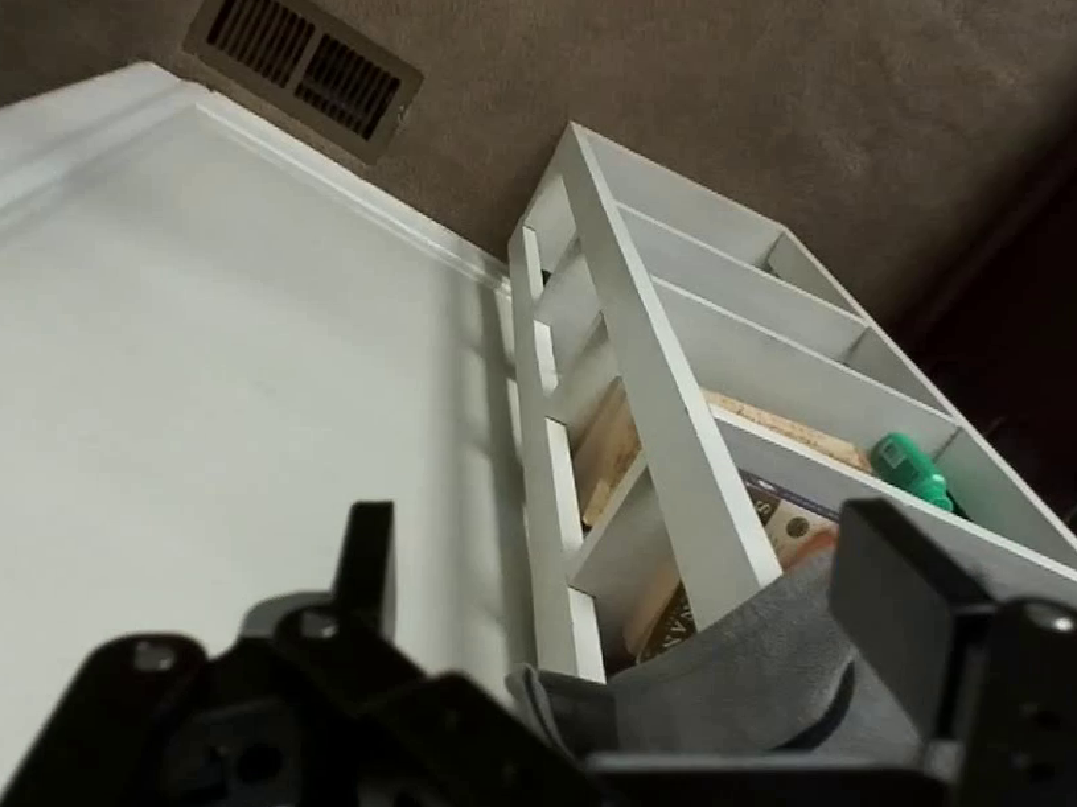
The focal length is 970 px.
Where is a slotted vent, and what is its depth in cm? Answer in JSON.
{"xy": [294, 54], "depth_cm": 125.6}
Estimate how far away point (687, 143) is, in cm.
129.4
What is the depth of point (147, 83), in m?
1.166
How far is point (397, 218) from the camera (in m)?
1.280
